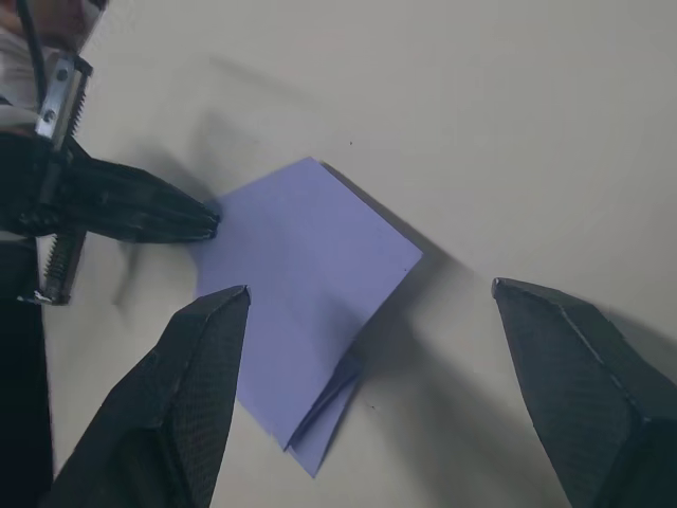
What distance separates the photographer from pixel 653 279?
9.5cm

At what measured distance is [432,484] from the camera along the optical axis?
109 mm

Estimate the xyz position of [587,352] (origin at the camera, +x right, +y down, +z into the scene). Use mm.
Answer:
(41, 17, 67)

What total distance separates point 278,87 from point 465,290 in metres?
0.15

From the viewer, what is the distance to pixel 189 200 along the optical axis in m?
0.19

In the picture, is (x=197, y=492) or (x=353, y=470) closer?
(x=197, y=492)

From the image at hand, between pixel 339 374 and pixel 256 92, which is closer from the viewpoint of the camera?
pixel 339 374

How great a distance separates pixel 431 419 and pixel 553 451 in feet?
0.14

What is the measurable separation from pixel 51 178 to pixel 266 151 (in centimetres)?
9.5

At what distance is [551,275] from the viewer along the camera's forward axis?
108 mm

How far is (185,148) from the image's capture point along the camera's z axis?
255 mm

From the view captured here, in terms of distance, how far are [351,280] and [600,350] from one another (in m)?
0.08

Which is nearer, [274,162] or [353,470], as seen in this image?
[353,470]

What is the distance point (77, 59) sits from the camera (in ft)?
0.60

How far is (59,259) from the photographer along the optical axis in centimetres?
19.5

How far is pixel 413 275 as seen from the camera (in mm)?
130

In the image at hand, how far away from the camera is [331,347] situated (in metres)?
0.13

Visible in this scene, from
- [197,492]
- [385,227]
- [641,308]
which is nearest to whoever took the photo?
[197,492]

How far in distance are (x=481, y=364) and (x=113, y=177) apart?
17.3cm

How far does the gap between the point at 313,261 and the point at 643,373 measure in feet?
0.33

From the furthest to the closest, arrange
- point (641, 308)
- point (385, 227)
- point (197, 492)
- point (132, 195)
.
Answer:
point (132, 195)
point (385, 227)
point (641, 308)
point (197, 492)

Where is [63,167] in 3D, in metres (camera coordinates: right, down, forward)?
(-0.124, -0.037, 0.184)

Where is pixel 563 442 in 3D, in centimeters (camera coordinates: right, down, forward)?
(4.0, 3.4, 7.3)
